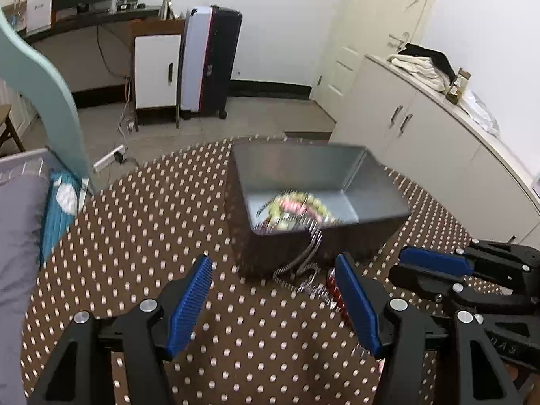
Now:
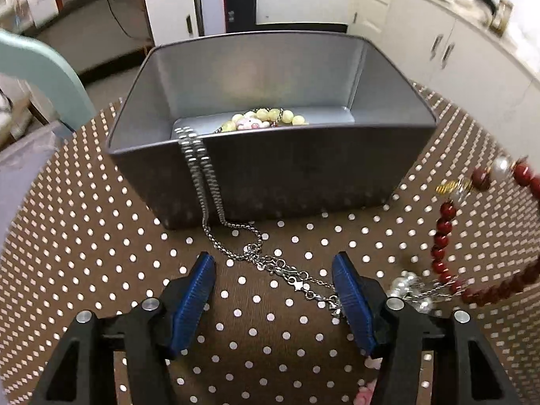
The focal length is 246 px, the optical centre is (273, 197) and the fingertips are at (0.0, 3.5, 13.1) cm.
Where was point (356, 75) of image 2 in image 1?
[353, 172]
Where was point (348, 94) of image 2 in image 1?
[345, 182]
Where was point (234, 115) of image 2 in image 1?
[276, 197]
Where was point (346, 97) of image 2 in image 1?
[344, 183]
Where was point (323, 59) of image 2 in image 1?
[332, 162]
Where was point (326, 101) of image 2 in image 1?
[330, 187]
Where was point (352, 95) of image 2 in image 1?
[348, 183]
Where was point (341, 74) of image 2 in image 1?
[343, 171]
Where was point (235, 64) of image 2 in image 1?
[273, 159]
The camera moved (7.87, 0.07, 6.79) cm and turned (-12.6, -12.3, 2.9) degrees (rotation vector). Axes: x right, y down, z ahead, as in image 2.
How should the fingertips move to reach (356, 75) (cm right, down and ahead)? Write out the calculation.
Same point in image 1: (353, 172)
Lens distortion: too large to triangulate
Depth ≈ 14.7 cm
Right of the camera ≈ 5.7 cm
Down from the camera ≈ -8.3 cm
From the fingertips = (right, down, depth) − fingertips = (5.7, -8.3, 14.7) − (0.0, 3.5, 13.1) = (5.7, -11.8, 1.6) cm
Between the fingers? no
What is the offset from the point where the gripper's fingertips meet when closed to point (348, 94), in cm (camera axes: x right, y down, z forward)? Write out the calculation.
Same point in image 1: (345, 182)
Lens distortion: significant, but it mostly cancels in the depth
Without the rotation = (345, 182) rotated by (12.6, 12.3, -2.9) degrees = (410, 116)
Disparity in x = 410 − 348 = 62 px
Pixels from centre = 410 − 273 = 137 px
Depth = (focal length × move right − pixels from centre × move ahead) ÷ disparity = (246 × 7.87 − 137 × 6.79) ÷ 62 = (1936.02 − 930.23) ÷ 62 = 1005.79 ÷ 62 = 16.2 cm
Right of the camera ≈ 5.5 cm
Down from the camera ≈ -7.5 cm
From the fingertips = (right, down, depth) − fingertips = (5.5, -7.5, 16.2) − (0.0, 3.5, 13.1) = (5.5, -11.0, 3.1) cm
Between the fingers? no
